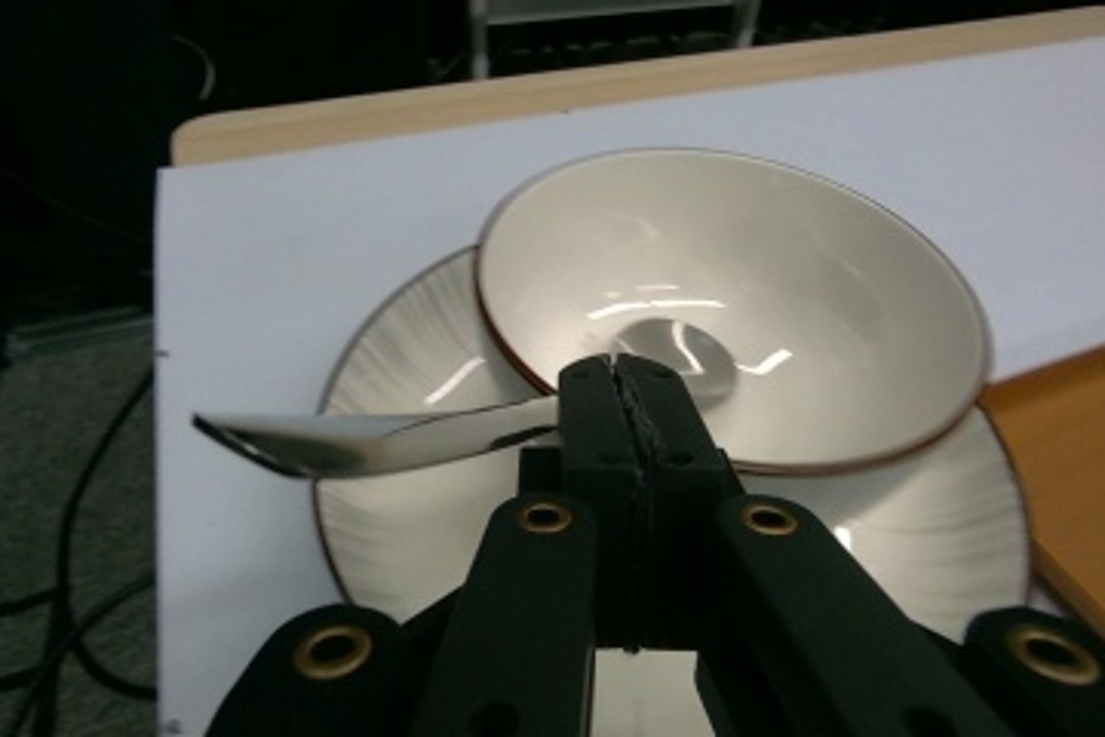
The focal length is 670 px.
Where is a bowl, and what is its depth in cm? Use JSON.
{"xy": [701, 241], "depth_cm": 19.9}
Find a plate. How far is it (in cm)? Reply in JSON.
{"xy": [922, 514], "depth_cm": 17.5}
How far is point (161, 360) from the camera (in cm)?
22.9
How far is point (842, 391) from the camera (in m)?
0.178
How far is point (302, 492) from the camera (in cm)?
19.7
